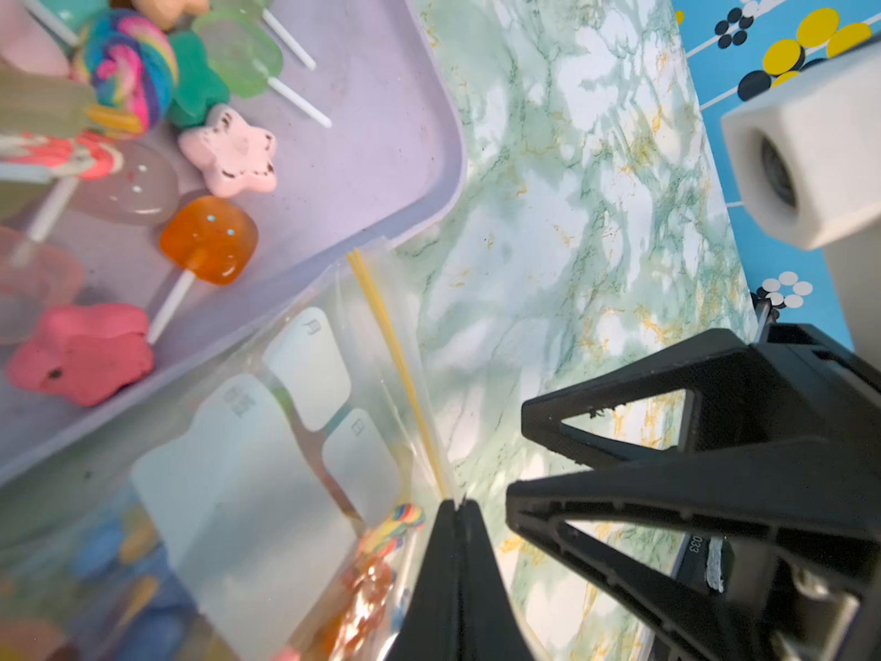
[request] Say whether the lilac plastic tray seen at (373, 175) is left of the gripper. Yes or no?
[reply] yes
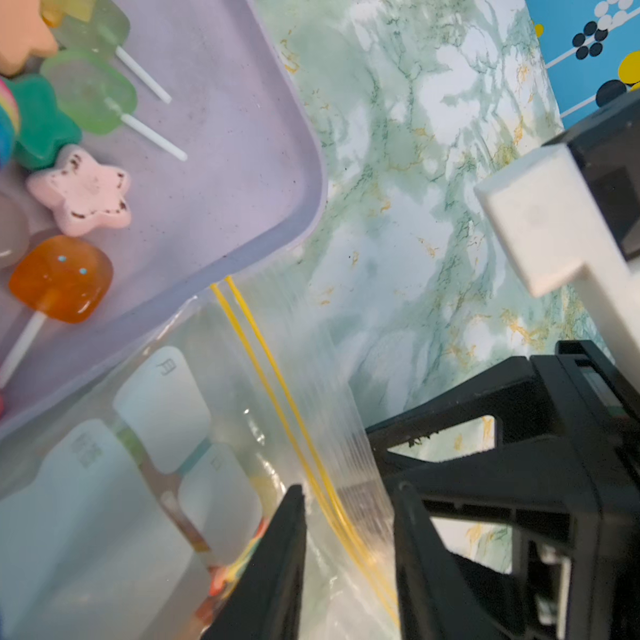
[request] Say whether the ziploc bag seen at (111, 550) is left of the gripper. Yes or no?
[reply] yes
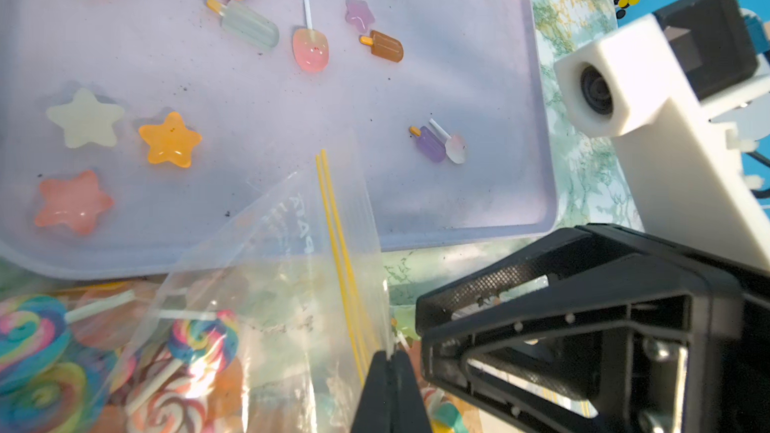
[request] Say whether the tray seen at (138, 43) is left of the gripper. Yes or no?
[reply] yes
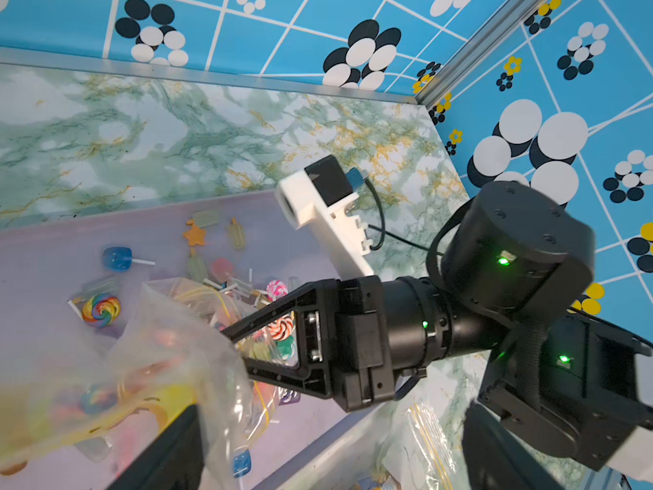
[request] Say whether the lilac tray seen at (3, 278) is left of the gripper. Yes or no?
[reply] yes
